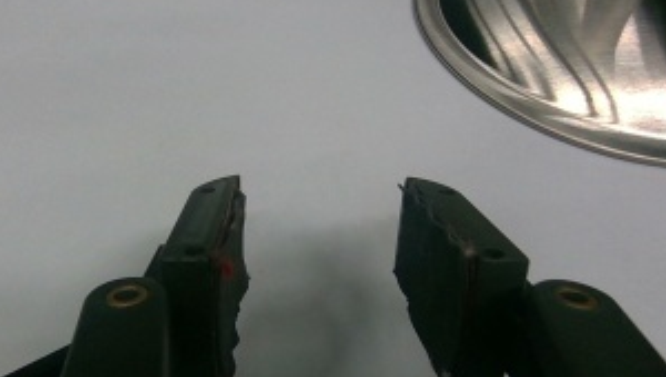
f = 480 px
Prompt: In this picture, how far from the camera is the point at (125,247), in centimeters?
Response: I'd estimate 11.7 cm.

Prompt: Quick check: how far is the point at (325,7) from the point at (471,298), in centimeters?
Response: Around 15.1 cm.

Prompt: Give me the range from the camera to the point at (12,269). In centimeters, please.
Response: I'd estimate 10.9 cm.

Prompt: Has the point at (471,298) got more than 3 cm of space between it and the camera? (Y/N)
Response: Y

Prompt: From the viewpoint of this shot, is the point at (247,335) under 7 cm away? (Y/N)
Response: N

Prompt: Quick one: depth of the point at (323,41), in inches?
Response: Somewhere near 6.9 in.

